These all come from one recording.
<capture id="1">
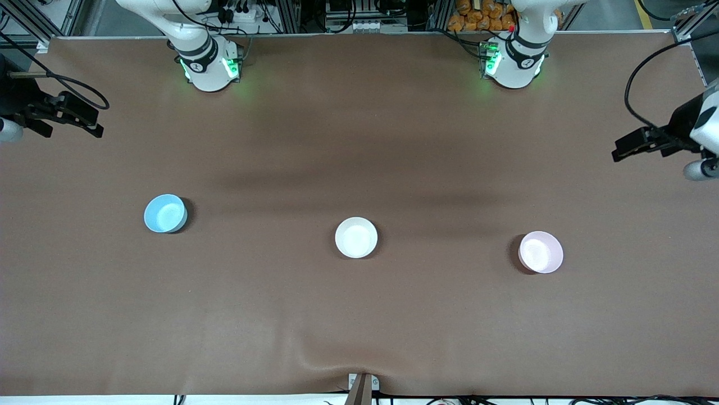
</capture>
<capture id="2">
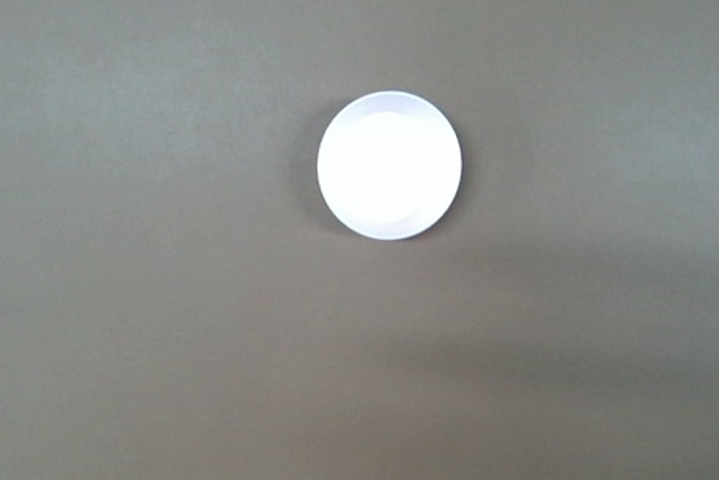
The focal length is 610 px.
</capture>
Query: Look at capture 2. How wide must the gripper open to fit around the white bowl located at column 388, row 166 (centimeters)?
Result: 12.6
